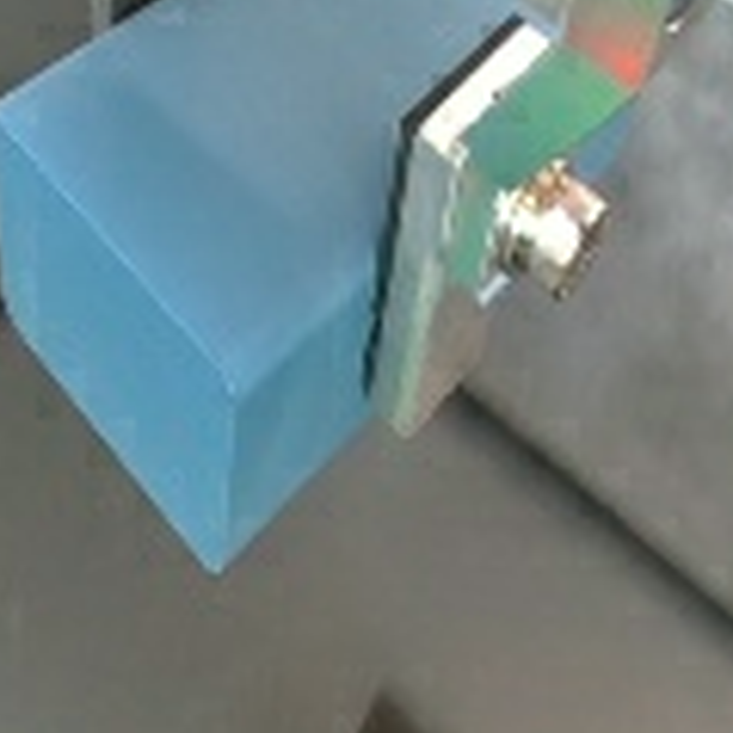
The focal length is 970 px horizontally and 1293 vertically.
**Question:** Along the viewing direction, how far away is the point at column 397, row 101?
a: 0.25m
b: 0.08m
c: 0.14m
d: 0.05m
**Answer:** c

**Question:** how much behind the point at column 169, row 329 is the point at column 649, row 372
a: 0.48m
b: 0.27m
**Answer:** b

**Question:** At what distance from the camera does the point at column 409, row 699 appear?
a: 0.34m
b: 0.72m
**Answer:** a

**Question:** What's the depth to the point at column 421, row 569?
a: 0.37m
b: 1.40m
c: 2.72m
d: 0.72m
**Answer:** a

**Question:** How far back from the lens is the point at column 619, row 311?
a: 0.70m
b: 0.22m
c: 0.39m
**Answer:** c

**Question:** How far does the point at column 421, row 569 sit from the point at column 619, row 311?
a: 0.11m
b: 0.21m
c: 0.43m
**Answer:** a

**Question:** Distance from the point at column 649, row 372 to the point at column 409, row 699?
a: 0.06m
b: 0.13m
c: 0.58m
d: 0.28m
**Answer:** b

